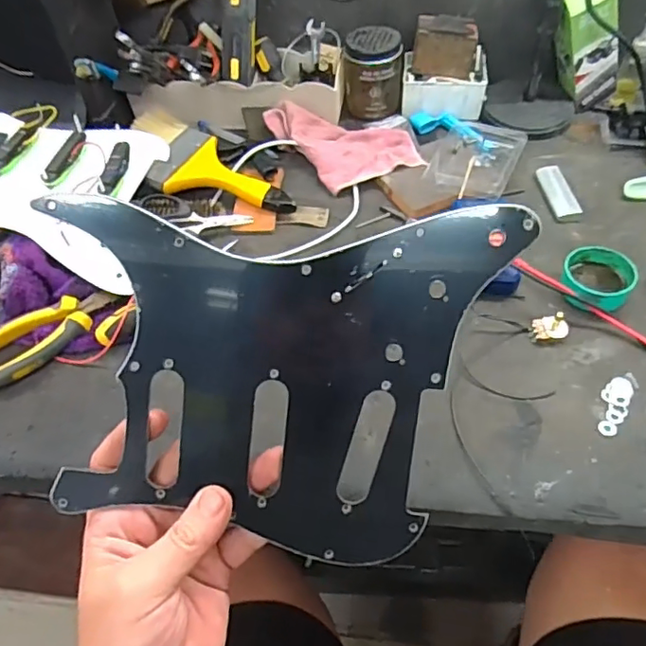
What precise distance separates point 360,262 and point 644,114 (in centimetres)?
53.6

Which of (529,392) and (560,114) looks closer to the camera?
(529,392)

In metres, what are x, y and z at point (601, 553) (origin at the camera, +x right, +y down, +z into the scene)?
(0.265, 0.220, 0.534)

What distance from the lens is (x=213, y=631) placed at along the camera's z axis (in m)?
0.32

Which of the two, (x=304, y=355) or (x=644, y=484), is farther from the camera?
(x=644, y=484)

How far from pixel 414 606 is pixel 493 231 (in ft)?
3.04

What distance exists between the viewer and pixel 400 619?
3.377 ft

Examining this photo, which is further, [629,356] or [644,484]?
[629,356]

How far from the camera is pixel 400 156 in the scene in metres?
0.64

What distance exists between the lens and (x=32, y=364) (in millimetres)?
502

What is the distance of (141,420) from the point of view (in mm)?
317

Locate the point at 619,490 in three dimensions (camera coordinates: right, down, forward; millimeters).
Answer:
(218, 123, 412)

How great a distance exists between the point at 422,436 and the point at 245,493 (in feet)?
0.55

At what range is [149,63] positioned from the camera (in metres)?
0.69

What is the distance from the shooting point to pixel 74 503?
32.3 cm

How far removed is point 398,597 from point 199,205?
81.6 centimetres

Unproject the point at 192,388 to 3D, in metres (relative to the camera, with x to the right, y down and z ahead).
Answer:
(-0.073, 0.037, 0.315)

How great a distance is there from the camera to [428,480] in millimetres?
421

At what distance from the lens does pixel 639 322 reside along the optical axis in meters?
0.50

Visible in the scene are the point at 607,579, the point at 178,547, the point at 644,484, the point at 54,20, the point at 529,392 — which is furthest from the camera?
the point at 54,20

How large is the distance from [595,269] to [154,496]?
43.6 centimetres

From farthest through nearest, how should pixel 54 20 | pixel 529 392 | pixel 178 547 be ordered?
pixel 54 20, pixel 529 392, pixel 178 547

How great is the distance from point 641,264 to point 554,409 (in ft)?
0.65
